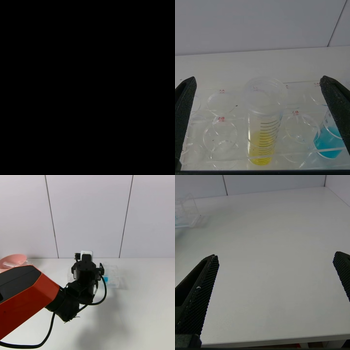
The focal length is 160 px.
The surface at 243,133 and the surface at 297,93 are 117 millimetres apart.
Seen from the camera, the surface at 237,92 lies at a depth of 270 millimetres.
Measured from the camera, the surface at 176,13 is 270 millimetres away.
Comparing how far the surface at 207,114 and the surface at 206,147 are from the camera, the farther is the surface at 207,114.
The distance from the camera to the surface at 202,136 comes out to 207 millimetres.
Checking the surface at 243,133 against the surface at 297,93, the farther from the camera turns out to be the surface at 297,93.
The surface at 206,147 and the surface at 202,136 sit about 18 millimetres from each other.
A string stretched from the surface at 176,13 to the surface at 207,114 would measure 194 millimetres.
